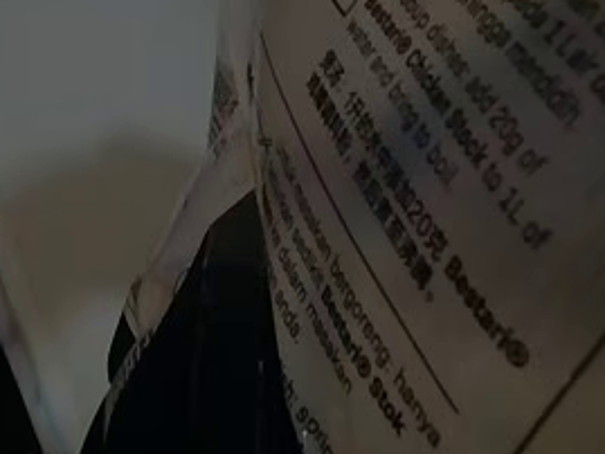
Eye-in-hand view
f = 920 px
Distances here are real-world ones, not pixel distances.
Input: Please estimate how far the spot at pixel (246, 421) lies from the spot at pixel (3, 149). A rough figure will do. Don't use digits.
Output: fifty-nine centimetres
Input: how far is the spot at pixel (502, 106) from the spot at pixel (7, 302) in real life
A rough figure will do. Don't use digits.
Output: fifty-nine centimetres
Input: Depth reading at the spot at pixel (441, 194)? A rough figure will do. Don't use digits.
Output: seven centimetres
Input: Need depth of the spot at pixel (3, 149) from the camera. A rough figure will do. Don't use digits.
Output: sixty-three centimetres
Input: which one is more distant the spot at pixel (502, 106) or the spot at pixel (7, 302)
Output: the spot at pixel (7, 302)
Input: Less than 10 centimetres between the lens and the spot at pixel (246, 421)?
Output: yes
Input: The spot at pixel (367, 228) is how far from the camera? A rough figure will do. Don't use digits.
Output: seven centimetres
